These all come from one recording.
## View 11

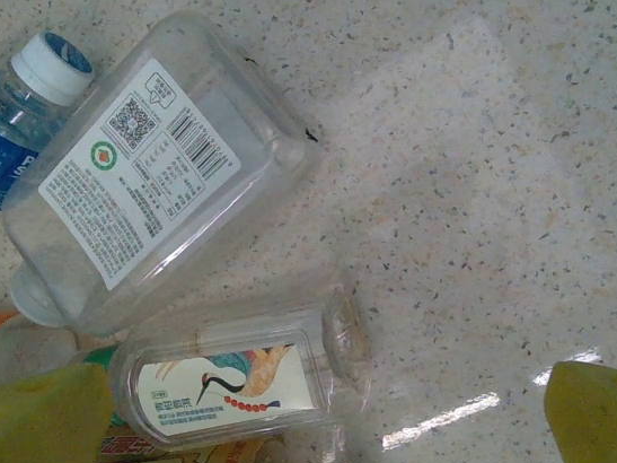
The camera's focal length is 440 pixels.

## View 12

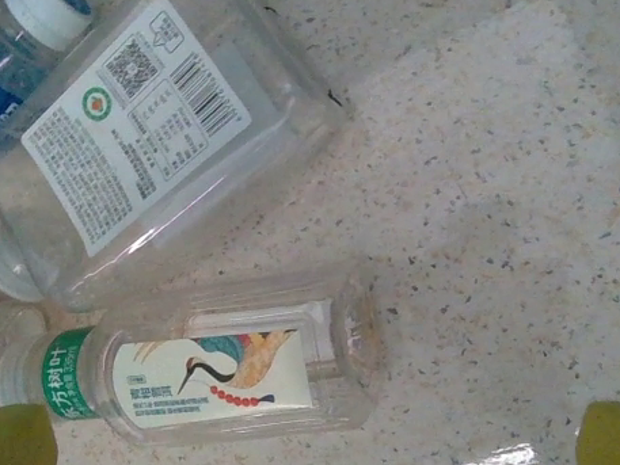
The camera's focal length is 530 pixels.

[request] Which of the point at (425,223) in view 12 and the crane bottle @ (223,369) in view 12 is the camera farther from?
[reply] point at (425,223) in view 12
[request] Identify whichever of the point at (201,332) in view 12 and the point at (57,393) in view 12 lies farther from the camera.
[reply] point at (57,393) in view 12
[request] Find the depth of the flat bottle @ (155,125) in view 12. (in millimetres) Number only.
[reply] 195
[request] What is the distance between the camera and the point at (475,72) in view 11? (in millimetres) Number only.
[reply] 197
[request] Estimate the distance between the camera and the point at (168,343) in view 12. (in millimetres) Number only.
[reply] 186
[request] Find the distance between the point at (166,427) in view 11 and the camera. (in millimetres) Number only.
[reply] 189
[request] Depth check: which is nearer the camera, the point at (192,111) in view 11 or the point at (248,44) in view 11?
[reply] point at (192,111) in view 11
